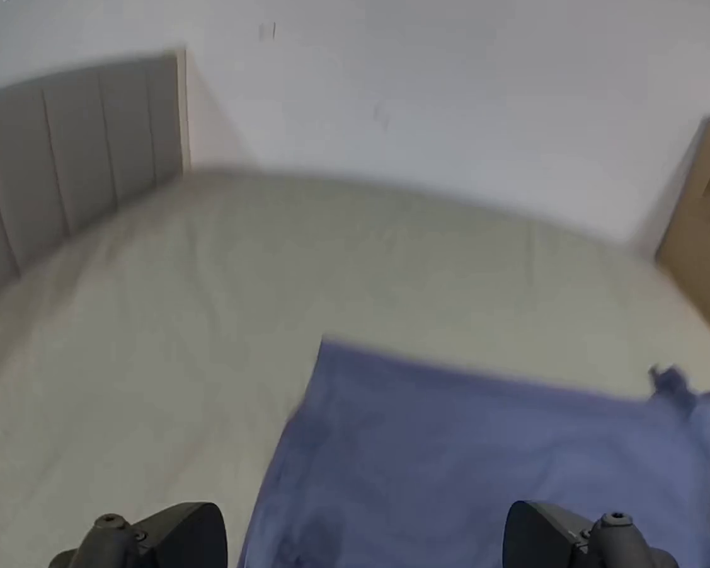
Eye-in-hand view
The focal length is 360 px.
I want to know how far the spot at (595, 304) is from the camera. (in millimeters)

It's 536 mm away.

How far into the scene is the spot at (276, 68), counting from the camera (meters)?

0.878 m.

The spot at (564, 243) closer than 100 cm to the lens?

Yes.

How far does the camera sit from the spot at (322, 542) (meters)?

It's roughly 0.207 m from the lens.

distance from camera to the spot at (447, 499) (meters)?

It's roughly 0.242 m from the lens.

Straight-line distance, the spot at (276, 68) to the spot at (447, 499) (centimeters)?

Approximately 104.5 cm.

